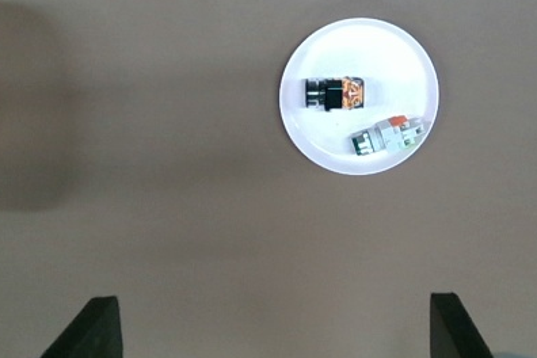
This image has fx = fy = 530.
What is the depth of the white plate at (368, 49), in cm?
62.4
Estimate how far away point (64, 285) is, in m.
0.675
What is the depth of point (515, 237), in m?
0.666
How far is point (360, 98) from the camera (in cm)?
59.6
